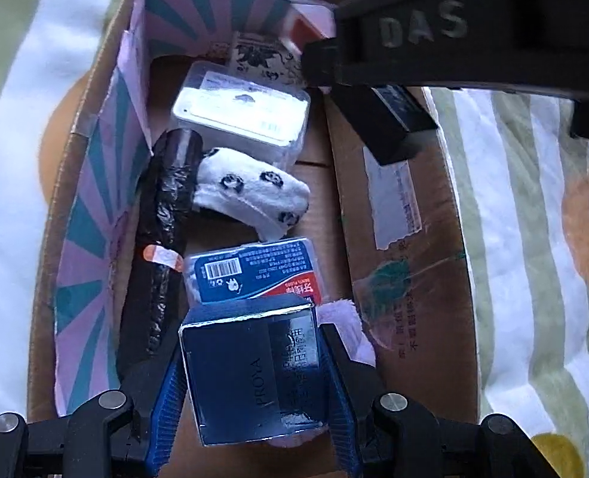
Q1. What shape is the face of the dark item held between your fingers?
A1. It is roughly square.

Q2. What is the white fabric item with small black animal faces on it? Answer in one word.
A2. Sock

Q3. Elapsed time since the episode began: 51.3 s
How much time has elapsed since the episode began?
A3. 51.3 seconds have elapsed since the episode began.

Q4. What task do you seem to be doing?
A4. I seem to be putting a small dark box into an open cardboard box of assorted items, or taking it out.

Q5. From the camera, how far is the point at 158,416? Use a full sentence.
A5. From the lens, the point at 158,416 is about 2.9 inches away.

